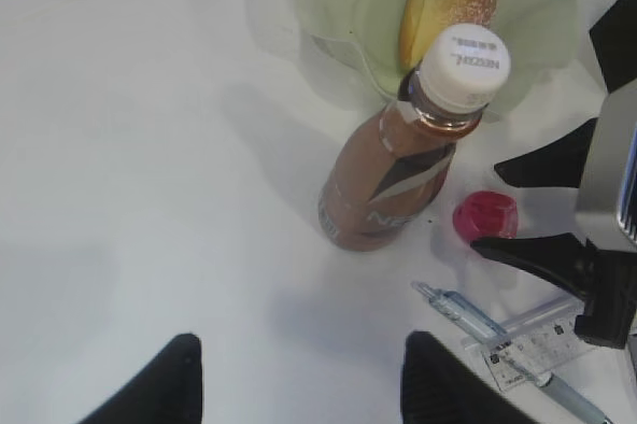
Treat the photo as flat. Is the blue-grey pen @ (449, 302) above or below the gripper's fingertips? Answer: Above
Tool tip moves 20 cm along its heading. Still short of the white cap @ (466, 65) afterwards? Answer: Nope
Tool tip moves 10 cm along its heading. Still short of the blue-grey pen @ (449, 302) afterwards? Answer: Yep
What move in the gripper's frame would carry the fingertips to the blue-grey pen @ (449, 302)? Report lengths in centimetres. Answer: Right by 9 cm, then down by 9 cm, then forward by 20 cm
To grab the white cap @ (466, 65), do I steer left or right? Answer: Right
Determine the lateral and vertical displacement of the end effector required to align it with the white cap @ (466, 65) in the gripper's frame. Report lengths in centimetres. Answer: Right by 6 cm, then up by 6 cm
